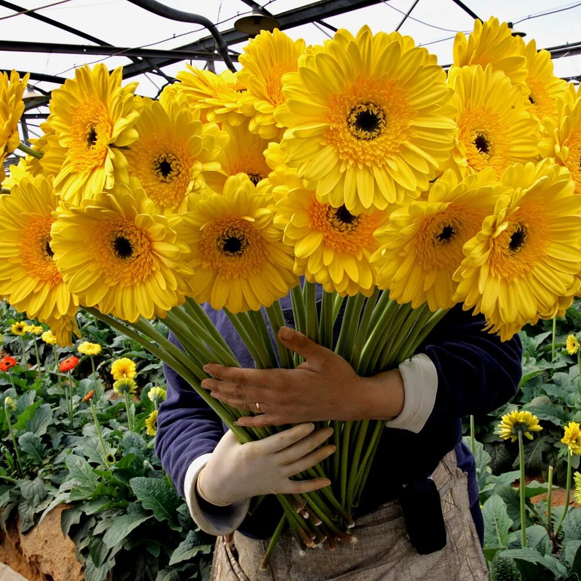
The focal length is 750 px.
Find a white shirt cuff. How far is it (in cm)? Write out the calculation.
Location: (416, 393)
Endpoints: (409, 431), (423, 353)
Size in the image = √((423 − 409)² + (431 − 353)²) = 79 px
Physical size ≈ 7.3 cm
Depth = focal length × physical size ÷ size in the image = 750 × 7.3 ÷ 79 = 69.3 cm
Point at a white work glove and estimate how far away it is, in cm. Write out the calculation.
Location: (264, 465)
Endpoints: (195, 485), (334, 446)
Size in the image = √((334 − 195)² + (485 − 446)²) = 144 px
Physical size ≈ 12.9 cm
Depth = focal length × physical size ÷ size in the image = 750 × 12.9 ÷ 144 = 67.2 cm
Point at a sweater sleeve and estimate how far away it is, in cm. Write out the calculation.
Location: (469, 367)
Endpoints: (467, 311), (472, 414)
Size in the image = √((472 − 467)² + (414 − 311)²) = 103 px
Physical size ≈ 11.0 cm
Depth = focal length × physical size ÷ size in the image = 750 × 11.0 ÷ 103 = 80.1 cm
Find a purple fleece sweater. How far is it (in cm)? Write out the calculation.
Location: (415, 453)
Endpoints: (156, 451), (516, 388)
Size in the image = √((516 − 156)² + (451 − 388)²) = 365 px
Physical size ≈ 42.1 cm
Depth = focal length × physical size ÷ size in the image = 750 × 42.1 ÷ 365 = 86.5 cm
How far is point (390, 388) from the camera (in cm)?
65.1
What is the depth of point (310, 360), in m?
0.594
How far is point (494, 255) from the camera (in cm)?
47.6
